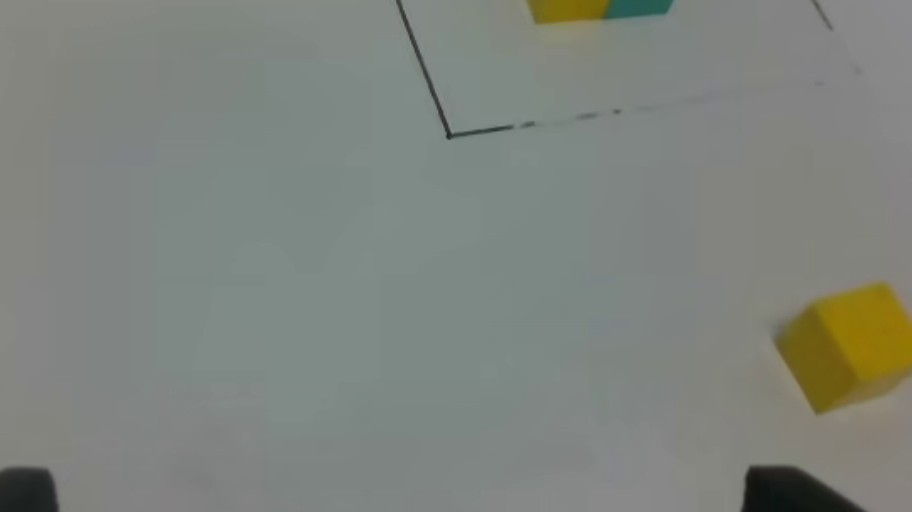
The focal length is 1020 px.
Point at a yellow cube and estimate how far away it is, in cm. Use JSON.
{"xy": [847, 349], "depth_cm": 42.1}
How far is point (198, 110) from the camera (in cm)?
49.3
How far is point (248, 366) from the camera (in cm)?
43.0
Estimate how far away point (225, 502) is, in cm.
40.0
